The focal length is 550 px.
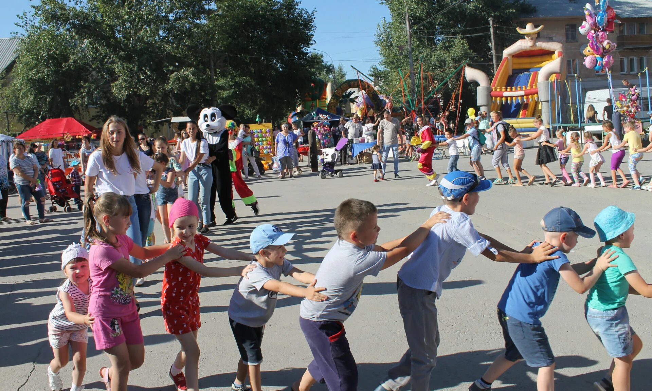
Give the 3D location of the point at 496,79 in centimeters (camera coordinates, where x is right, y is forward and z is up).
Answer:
(946, 3062, 642)

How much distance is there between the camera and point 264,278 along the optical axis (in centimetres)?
306

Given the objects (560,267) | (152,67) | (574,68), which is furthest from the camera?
(574,68)

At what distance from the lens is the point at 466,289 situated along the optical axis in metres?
5.26

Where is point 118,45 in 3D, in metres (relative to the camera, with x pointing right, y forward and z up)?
(-12.57, 33.44, 9.09)

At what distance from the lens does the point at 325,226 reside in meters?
8.84

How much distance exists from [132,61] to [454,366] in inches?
1320

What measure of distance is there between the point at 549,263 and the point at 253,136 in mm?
18886

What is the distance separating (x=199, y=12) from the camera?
3438cm

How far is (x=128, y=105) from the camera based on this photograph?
38031 millimetres

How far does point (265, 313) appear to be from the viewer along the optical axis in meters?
3.18

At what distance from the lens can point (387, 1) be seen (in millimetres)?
46844

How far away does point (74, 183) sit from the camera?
14047mm

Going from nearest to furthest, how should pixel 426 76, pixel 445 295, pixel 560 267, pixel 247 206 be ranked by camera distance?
1. pixel 560 267
2. pixel 445 295
3. pixel 247 206
4. pixel 426 76

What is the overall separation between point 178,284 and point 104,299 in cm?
43

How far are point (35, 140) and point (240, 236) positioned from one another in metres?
20.5

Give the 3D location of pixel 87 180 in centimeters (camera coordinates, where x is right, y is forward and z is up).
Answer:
(-217, 502, 14)

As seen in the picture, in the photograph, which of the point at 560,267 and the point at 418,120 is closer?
the point at 560,267

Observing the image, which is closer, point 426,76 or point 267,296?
point 267,296

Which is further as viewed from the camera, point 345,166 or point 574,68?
point 574,68

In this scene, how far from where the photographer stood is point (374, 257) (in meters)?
2.87

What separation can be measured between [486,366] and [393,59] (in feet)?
143

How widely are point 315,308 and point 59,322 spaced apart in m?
1.64
